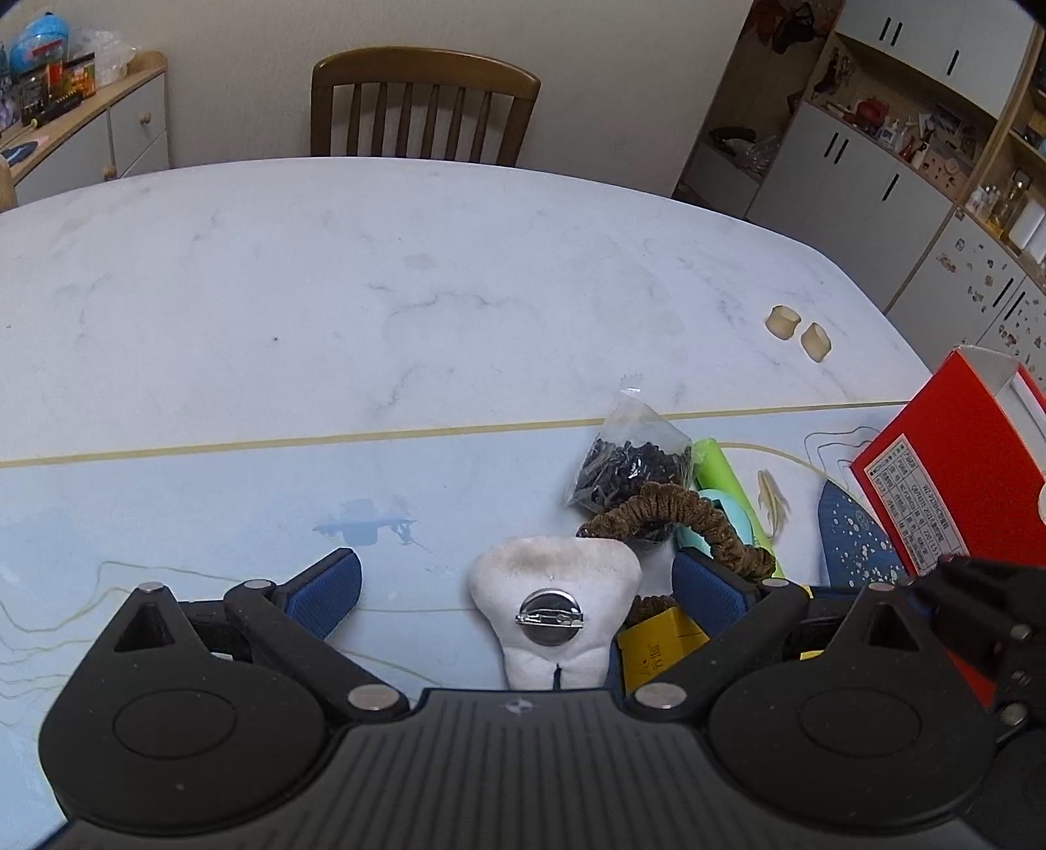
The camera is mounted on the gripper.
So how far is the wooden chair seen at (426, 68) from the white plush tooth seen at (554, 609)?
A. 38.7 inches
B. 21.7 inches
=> A
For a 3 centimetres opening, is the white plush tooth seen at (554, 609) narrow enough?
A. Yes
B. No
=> B
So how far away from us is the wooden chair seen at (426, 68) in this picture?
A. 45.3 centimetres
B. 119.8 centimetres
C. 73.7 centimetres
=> C
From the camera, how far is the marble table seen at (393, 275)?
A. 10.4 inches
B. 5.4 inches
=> A
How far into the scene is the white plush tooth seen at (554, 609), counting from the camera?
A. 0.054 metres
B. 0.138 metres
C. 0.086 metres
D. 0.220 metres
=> B
